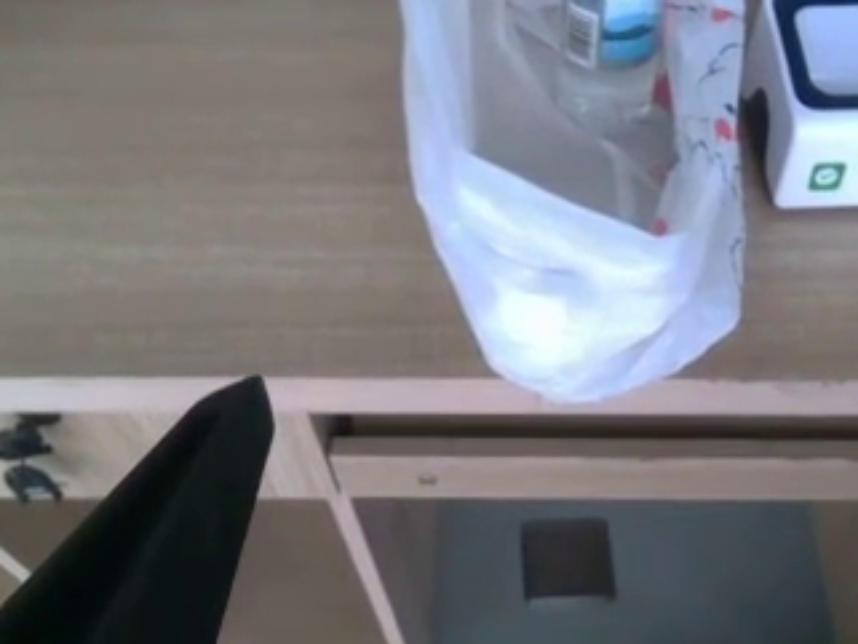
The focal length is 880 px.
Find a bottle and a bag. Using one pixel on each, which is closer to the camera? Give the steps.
Bottle: at (592, 89), depth ≈ 48.6 cm
Bag: at (586, 223), depth ≈ 32.2 cm
Compare the depths: 32.2 < 48.6
Closer to the camera: bag
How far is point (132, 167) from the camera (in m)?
0.50
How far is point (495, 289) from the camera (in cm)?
35.2
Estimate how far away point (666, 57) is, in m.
0.46
